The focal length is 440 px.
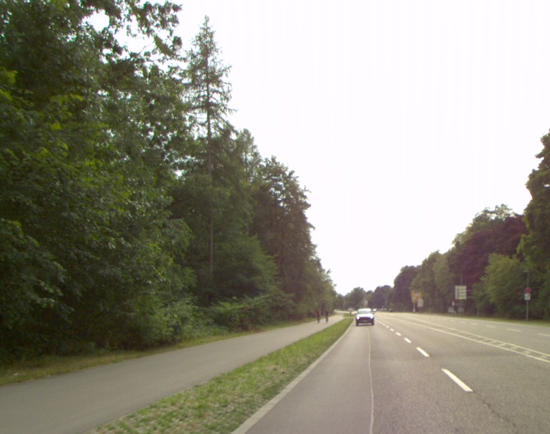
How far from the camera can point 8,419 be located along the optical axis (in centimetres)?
748

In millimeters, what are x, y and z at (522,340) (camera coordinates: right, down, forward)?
(10217, 4894, 15944)

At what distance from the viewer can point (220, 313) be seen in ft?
89.5

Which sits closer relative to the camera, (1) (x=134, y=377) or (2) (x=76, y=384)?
(2) (x=76, y=384)

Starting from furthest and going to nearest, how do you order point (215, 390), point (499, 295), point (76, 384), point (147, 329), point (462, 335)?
point (499, 295) → point (462, 335) → point (147, 329) → point (76, 384) → point (215, 390)

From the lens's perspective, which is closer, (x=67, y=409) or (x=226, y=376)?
(x=67, y=409)

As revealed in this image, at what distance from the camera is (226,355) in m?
16.0

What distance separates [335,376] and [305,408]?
3.45 metres

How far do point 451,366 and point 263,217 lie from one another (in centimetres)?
4310

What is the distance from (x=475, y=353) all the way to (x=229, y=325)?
17.7 m

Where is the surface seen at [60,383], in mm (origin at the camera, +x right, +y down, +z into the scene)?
(-4787, 3884, 10893)

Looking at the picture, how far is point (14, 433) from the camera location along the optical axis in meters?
6.57

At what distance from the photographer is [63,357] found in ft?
51.2

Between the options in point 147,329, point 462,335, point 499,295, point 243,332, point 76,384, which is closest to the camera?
point 76,384

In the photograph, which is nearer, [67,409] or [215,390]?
[67,409]

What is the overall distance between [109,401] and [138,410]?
47.2 inches

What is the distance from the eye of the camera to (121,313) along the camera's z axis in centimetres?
1738

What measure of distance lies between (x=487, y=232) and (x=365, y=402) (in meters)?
73.1

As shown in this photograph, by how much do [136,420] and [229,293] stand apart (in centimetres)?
2659

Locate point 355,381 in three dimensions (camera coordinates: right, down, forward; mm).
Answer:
(1801, 3677, 9343)

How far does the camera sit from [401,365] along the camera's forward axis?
35.8 ft

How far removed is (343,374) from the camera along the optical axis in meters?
10.6

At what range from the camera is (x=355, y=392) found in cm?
807
